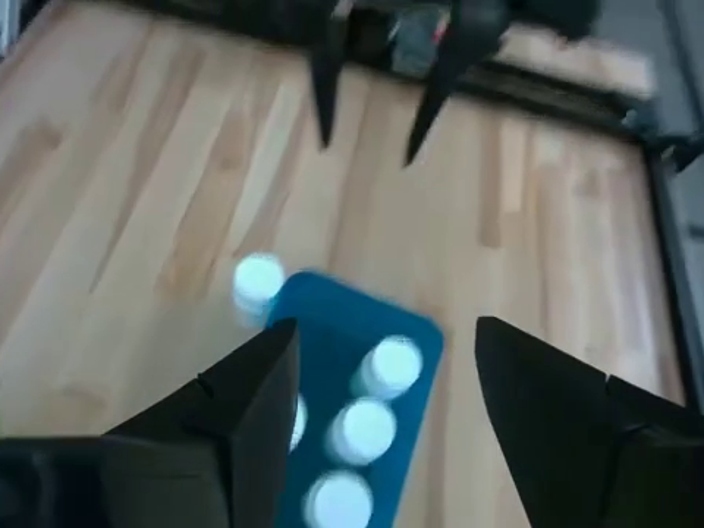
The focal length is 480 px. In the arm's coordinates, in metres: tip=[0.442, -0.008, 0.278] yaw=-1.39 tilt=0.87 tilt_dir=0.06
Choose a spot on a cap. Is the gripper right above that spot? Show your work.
Cap: pixel (338, 499)
Where the gripper would land: (315, 468)
Gap right in the picture ~ 0.010 m
Gap up in the picture ~ -0.024 m
Picture right, in the arm's axes = (cos(yaw), sin(yaw)) = (cos(-1.39), sin(-1.39)) = (0.180, -0.984)
Picture up, in the arm's axes = (-sin(yaw), cos(yaw)) = (0.984, 0.180)
Move = gap right * picture right + gap up * picture up = 0.010 * (0.180, -0.984) + (-0.024) * (0.984, 0.180) = (-0.022, -0.014) m
New position = tip + move = (0.442, -0.008) + (-0.022, -0.014) = (0.420, -0.022) m
Length of the move = sqrt((-0.022)**2 + (-0.014)**2) = 0.026 m
Lined up (within 0.02 m)? 0.026 >= 0.02, so no
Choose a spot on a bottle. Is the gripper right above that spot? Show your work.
Bottle: pixel (387, 374)
Where the gripper would land: (315, 468)
Gap right in the picture ~ 0.043 m
Gap up in the picture ~ 0.054 m
Picture right, in the arm's axes = (cos(yaw), sin(yaw)) = (cos(-1.39), sin(-1.39)) = (0.180, -0.984)
Picture up, in the arm's axes = (-sin(yaw), cos(yaw)) = (0.984, 0.180)
Move = gap right * picture right + gap up * picture up = 0.043 * (0.180, -0.984) + 0.054 * (0.984, 0.180) = (0.061, -0.033) m
New position = tip + move = (0.442, -0.008) + (0.061, -0.033) = (0.503, -0.041) m
Length of the move = sqrt(0.061**2 + (-0.033)**2) = 0.069 m
Lined up (within 0.02 m)? 0.069 >= 0.02, so no
